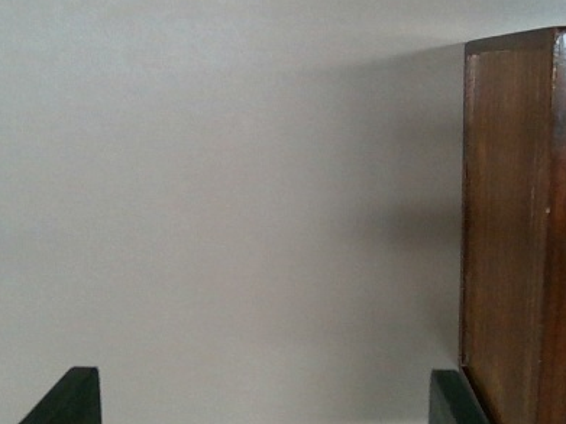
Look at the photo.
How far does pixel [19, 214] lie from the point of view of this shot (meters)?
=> 0.604 meters
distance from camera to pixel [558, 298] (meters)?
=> 0.367 meters
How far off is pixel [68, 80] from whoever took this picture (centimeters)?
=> 56.5 centimeters
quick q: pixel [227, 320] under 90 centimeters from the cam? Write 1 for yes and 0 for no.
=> 1
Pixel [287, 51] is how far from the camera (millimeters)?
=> 544 millimeters
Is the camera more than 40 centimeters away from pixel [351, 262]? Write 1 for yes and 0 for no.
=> 1
